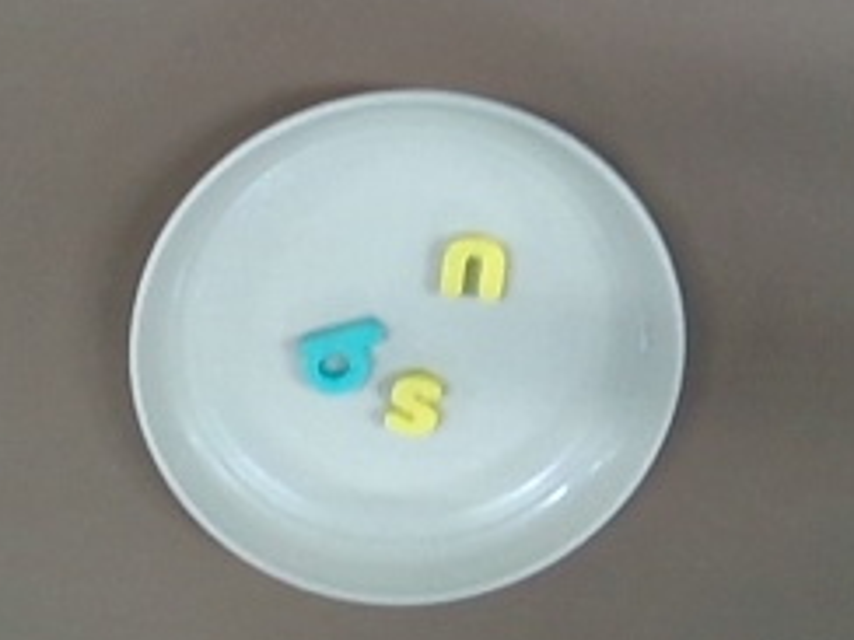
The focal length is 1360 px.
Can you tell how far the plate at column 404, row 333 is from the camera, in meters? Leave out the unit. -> 0.503
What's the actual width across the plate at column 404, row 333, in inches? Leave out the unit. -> 7.8
